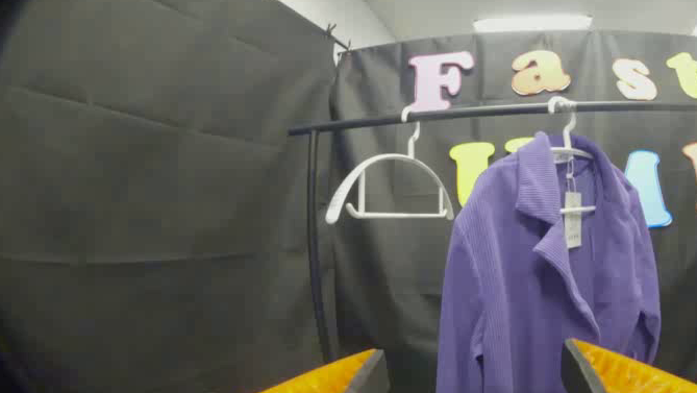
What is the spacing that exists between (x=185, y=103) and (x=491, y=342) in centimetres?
105.6

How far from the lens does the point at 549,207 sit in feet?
1.145

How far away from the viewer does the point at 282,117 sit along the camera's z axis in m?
1.283

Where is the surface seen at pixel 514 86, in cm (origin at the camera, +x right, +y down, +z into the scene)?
(63.4, -50.7, 113.5)

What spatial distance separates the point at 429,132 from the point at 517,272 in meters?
0.976

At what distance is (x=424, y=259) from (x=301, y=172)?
61.1 cm

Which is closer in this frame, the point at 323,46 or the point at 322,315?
the point at 322,315

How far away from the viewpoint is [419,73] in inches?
52.73

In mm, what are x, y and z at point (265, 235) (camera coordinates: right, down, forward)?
(-307, 154, 1173)

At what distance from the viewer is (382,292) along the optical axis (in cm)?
122.0

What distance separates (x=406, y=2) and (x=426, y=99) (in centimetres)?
181.8

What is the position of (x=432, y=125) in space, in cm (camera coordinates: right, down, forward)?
(32.6, -32.0, 126.2)

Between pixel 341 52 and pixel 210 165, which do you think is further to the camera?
pixel 341 52

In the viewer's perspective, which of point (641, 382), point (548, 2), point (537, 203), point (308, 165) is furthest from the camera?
point (548, 2)

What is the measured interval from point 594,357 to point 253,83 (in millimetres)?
1296

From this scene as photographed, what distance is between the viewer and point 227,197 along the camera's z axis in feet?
3.505

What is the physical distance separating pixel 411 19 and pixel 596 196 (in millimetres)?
2878

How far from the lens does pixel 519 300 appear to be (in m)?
0.377

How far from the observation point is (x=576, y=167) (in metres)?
0.440

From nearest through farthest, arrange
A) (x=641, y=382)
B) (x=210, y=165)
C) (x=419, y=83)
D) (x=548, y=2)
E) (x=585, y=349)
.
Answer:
(x=641, y=382) → (x=585, y=349) → (x=210, y=165) → (x=419, y=83) → (x=548, y=2)

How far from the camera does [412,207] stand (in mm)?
1225

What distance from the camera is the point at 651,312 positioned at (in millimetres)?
381

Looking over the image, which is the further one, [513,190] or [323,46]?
[323,46]
